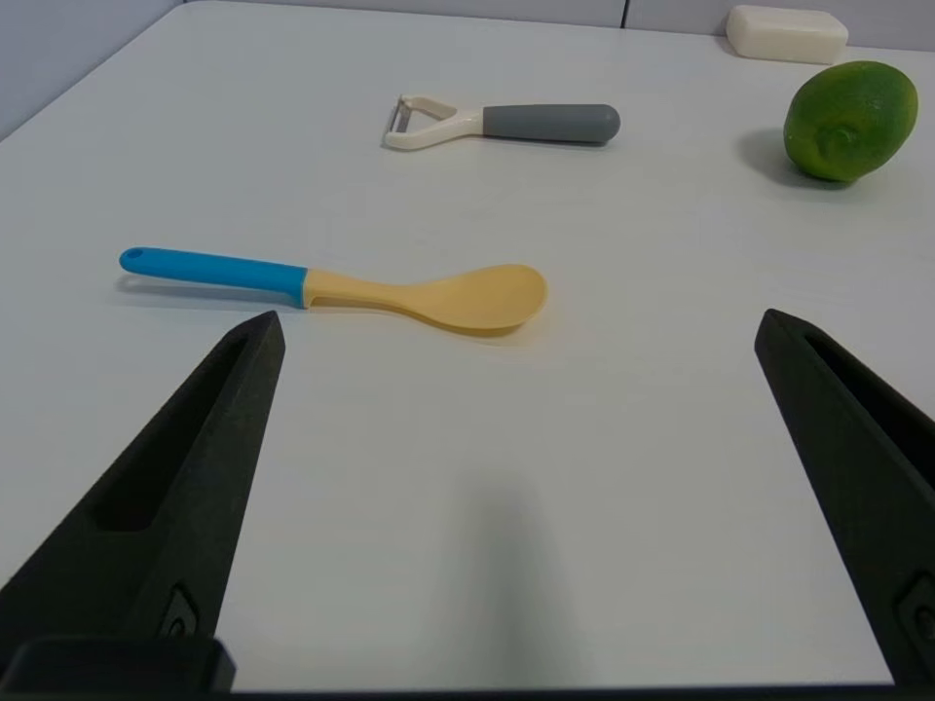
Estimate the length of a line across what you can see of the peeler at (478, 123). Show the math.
Physical size ≈ 14.4 cm
Edge pixels: (389, 123), (619, 123)
Size in the image = 619 − 389 = 230 px
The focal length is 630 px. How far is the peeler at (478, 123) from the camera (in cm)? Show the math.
Distance = focal length × physical size / size in the image = 630 × 14.4 / 230 = 39.4 cm
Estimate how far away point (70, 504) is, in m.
0.199
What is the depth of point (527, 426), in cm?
23.2
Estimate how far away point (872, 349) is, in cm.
27.3
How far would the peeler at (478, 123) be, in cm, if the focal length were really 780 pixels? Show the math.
Distance = focal length × physical size / size in the image = 780 × 14.4 / 230 = 48.8 cm
